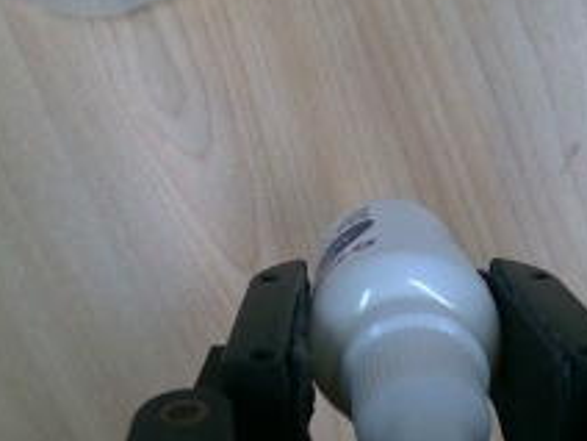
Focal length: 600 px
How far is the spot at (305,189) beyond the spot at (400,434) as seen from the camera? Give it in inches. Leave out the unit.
4.5
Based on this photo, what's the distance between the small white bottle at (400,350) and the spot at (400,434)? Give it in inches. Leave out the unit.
0.4
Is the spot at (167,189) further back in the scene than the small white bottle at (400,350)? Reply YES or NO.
YES.
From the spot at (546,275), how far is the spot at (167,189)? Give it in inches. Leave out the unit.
4.7
